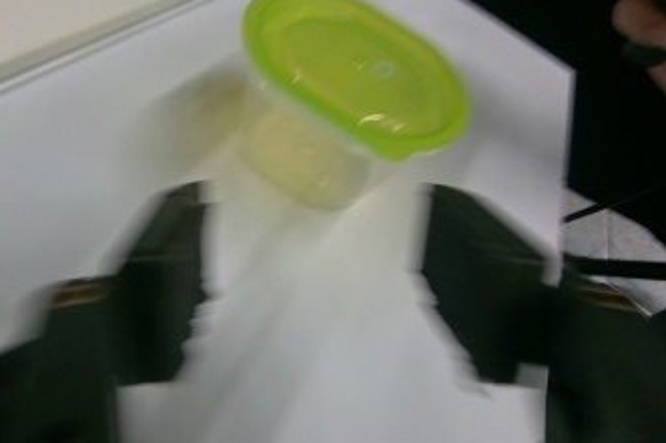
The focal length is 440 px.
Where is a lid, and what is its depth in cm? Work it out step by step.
Position in the image: (329, 49)
Endpoints: (254, 1), (459, 134)
Size in the image = √((459 - 254)² + (134 - 1)²) = 244 px
Physical size ≈ 10.0 cm
Depth = focal length × physical size / size in the image = 440 × 10.0 / 244 = 18.0 cm
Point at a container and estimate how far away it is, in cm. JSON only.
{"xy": [358, 105], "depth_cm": 17.1}
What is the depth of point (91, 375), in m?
0.053
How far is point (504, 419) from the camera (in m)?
0.176
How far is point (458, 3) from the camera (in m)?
0.448
